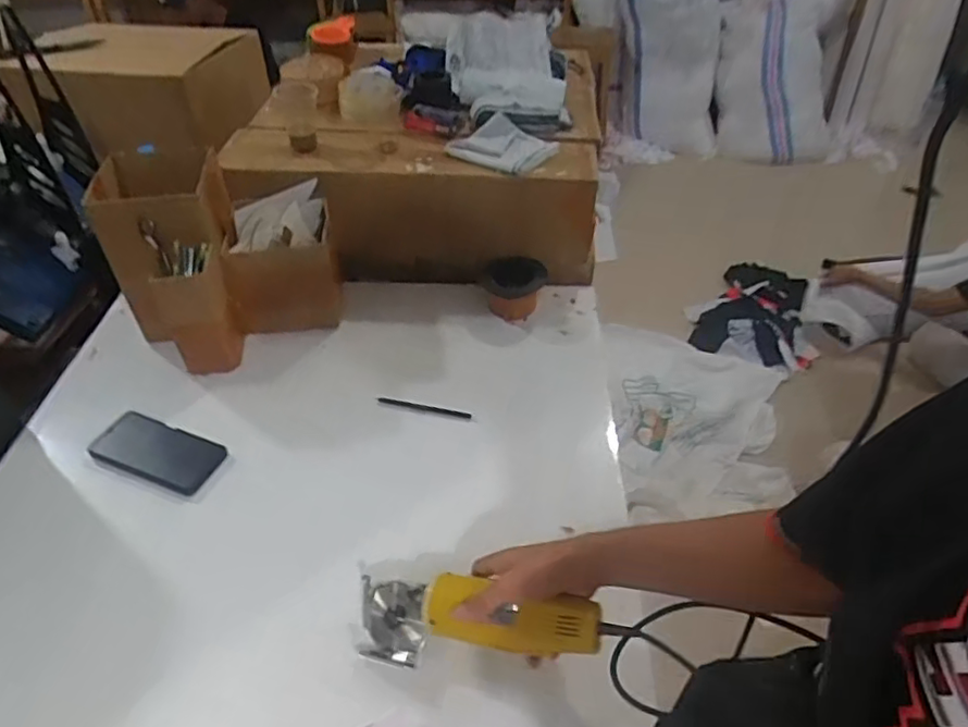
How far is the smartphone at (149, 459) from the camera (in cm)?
86.4
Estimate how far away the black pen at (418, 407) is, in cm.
94.2
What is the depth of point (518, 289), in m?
1.06
